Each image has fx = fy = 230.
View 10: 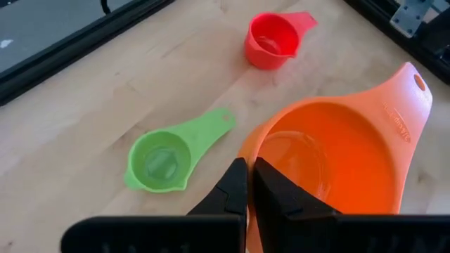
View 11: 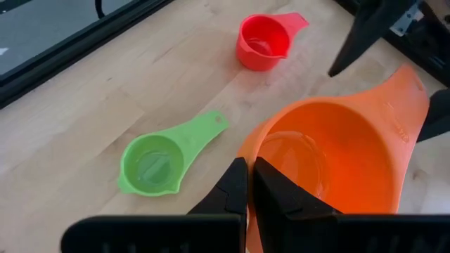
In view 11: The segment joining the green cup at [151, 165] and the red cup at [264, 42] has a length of 23.7 centimetres.
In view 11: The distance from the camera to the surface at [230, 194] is 6.7 centimetres.
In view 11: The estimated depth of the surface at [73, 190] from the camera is 23.2 centimetres.
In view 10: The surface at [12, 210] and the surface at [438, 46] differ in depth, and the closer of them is the surface at [12, 210].
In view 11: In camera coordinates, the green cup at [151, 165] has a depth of 25.0 centimetres.
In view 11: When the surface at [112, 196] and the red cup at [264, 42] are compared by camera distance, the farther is the red cup at [264, 42].
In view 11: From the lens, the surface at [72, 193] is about 23.1 centimetres away.
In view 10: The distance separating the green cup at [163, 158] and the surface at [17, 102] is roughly 16.9 centimetres.
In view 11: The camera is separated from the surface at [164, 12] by 33.8 centimetres.
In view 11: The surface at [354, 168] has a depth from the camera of 13.6 centimetres.
